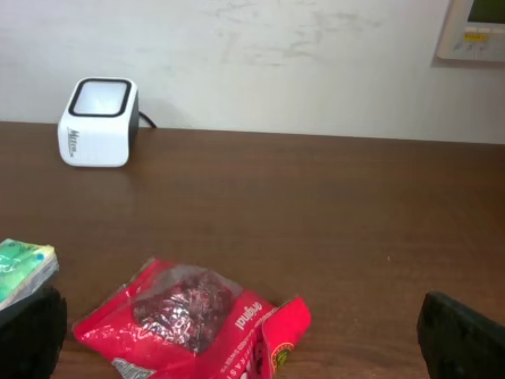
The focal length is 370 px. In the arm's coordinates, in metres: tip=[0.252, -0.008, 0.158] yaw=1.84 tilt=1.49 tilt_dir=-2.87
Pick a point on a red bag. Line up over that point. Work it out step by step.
Red bag: at (182, 327)
Where the gripper would land: below the image
Gap right in the image: about -0.034 m
Gap up in the image: about 0.100 m
Image right, in the arm's axes = (cos(yaw), sin(yaw)) = (cos(1.84), sin(1.84)) = (-0.266, 0.964)
Image up, in the arm's axes = (-sin(yaw), cos(yaw)) = (-0.964, -0.266)
Move = gap right * image right + gap up * image up = -0.034 * (-0.266, 0.964) + 0.100 * (-0.964, -0.266) = (-0.087, -0.059) m
New position = tip + move = (0.252, -0.008) + (-0.087, -0.059) = (0.165, -0.067) m
Length of the move = sqrt((-0.087)^2 + (-0.059)^2) = 0.105 m
Lined up before the move (within 0.02 m)? 0.105 >= 0.02, so no
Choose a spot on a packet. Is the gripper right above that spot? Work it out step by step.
Packet: at (10, 271)
Where the gripper would land: below the image
Gap right in the image: about -0.176 m
Gap up in the image: about 0.146 m
Image right, in the arm's axes = (cos(yaw), sin(yaw)) = (cos(1.84), sin(1.84)) = (-0.266, 0.964)
Image up, in the arm's axes = (-sin(yaw), cos(yaw)) = (-0.964, -0.266)
Move = gap right * image right + gap up * image up = -0.176 * (-0.266, 0.964) + 0.146 * (-0.964, -0.266) = (-0.094, -0.208) m
New position = tip + move = (0.252, -0.008) + (-0.094, -0.208) = (0.158, -0.216) m
Length of the move = sqrt((-0.094)^2 + (-0.208)^2) = 0.228 m
Lined up (within 0.02 m)? 0.228 >= 0.02, so no
